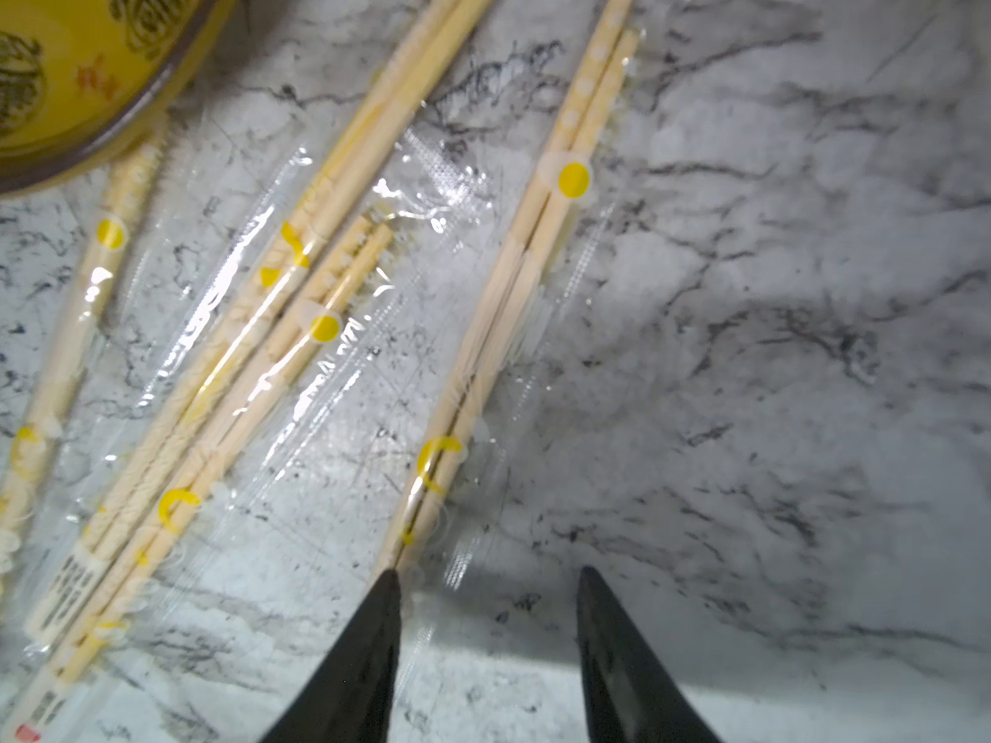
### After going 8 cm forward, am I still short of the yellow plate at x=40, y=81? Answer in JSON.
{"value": false}

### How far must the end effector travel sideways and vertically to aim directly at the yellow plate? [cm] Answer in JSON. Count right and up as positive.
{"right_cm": -9.6, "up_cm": 9.8}

